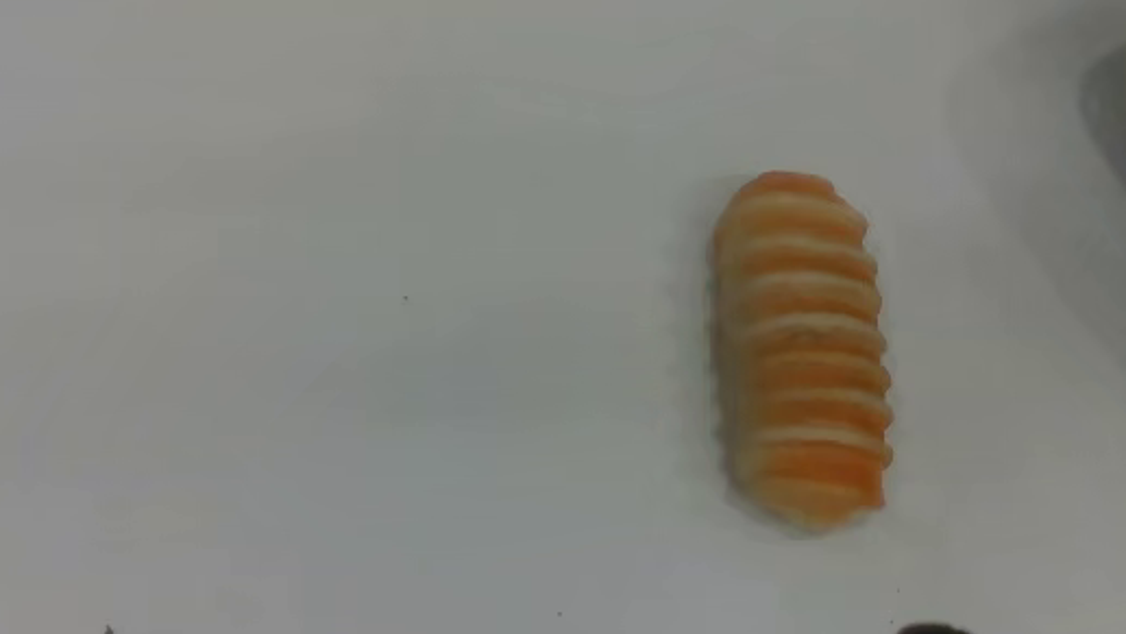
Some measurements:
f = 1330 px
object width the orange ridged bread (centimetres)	6.3
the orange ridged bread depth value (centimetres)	48.7
